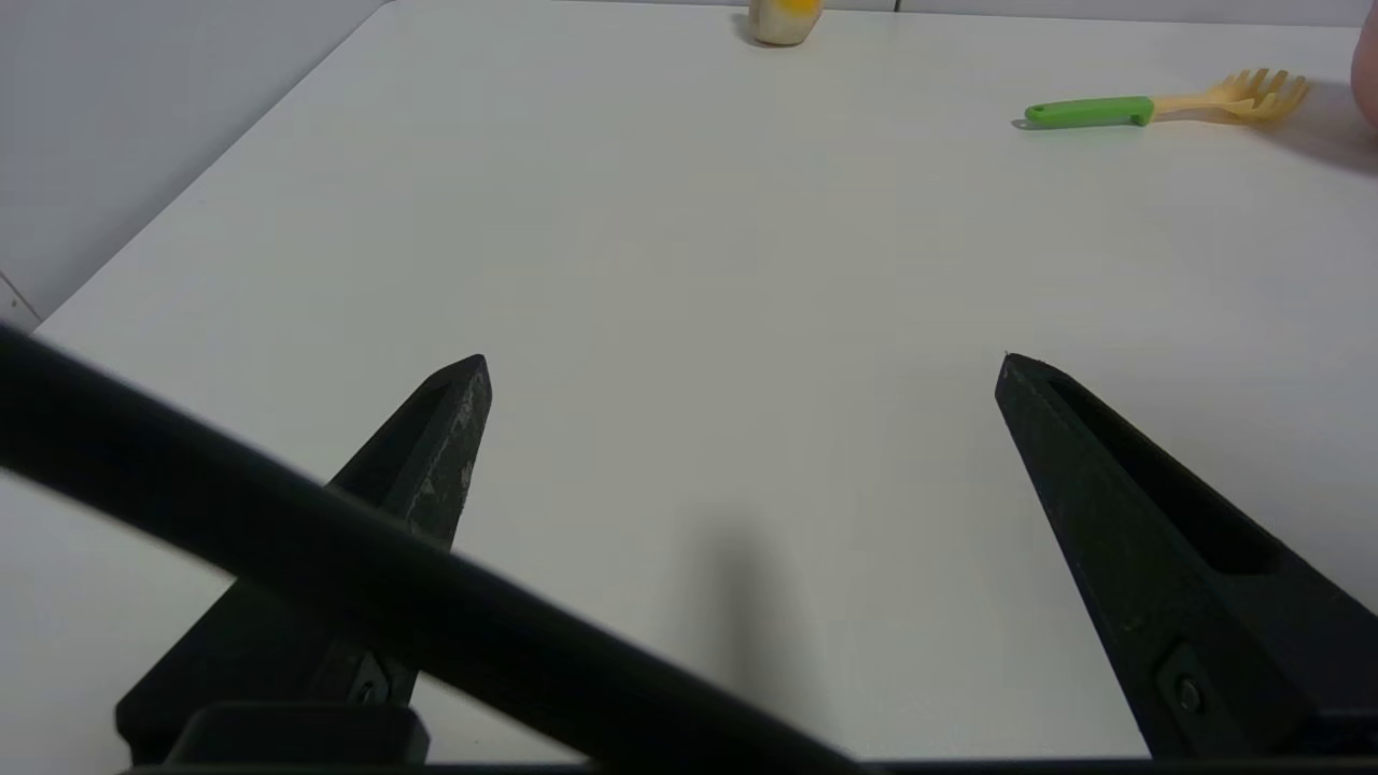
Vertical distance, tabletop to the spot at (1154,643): 4 in.
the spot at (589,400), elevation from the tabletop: 0 in.
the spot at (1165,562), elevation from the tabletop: 4 in.
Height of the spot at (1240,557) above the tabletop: 4 in.
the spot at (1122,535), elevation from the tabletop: 4 in.
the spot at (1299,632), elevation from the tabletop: 4 in.
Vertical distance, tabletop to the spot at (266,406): 0 in.
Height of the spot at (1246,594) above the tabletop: 4 in.
